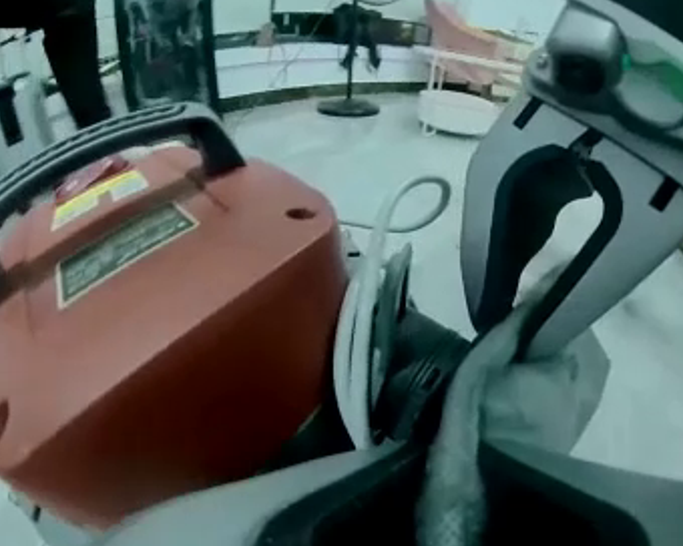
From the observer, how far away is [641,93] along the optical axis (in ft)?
0.194

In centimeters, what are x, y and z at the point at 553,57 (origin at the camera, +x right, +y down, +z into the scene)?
(6.5, -7.6, 7.3)

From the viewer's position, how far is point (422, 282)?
0.742m

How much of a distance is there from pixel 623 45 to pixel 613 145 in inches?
1.48

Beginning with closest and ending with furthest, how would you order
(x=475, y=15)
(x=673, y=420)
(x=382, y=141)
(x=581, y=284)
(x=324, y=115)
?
(x=581, y=284), (x=673, y=420), (x=382, y=141), (x=324, y=115), (x=475, y=15)

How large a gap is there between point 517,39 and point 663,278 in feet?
10.073

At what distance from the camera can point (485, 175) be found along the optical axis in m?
0.123

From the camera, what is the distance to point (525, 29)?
232.0 cm

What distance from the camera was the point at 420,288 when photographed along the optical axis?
28.62 inches

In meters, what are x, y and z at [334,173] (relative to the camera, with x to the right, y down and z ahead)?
(-0.038, -0.394, 1.209)

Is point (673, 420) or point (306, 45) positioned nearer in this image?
point (673, 420)

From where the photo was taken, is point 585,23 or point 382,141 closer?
point 585,23

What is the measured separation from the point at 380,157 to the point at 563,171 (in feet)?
4.316

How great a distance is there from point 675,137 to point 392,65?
290.4 centimetres

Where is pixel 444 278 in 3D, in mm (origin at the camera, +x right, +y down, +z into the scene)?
(264, 11, 749)

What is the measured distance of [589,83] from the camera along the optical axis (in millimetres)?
70

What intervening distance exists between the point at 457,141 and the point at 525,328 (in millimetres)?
1704

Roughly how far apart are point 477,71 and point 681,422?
267.5cm

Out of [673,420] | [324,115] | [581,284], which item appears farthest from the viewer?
[324,115]

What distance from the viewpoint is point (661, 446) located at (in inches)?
12.66

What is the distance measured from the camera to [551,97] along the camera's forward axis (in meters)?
0.091

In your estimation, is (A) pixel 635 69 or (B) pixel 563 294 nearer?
(A) pixel 635 69

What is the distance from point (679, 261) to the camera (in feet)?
2.344
